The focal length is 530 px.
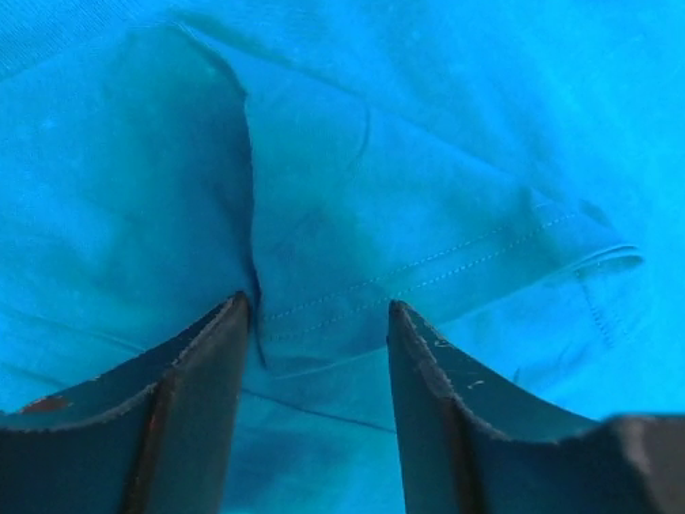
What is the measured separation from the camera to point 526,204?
17.3 cm

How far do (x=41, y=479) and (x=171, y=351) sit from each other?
0.052m

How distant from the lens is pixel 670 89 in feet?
0.598

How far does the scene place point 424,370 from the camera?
0.093 metres

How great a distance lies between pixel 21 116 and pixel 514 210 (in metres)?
0.142

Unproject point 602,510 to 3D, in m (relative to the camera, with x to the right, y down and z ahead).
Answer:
(0.018, 0.017, 0.036)

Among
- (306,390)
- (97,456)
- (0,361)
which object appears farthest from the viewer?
(306,390)

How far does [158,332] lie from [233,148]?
56 millimetres

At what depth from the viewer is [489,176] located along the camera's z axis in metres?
0.167

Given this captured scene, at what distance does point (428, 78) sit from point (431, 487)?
0.380ft

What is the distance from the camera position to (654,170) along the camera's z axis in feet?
0.622

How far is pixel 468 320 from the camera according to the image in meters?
0.180

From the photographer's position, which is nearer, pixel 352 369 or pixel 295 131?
pixel 295 131

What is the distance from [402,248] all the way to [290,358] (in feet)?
0.156

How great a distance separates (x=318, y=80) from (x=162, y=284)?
0.071 m

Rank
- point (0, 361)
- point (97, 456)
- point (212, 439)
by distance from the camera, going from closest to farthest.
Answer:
point (97, 456)
point (212, 439)
point (0, 361)

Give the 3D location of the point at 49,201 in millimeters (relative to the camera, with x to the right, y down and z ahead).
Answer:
(-74, -14, 133)

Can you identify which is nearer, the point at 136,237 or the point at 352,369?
the point at 136,237

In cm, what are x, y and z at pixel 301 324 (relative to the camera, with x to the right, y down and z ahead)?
(-1.2, 2.0, 15.7)

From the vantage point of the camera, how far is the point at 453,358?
3.95 inches

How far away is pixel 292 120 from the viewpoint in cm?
14.5

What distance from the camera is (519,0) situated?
0.517 ft
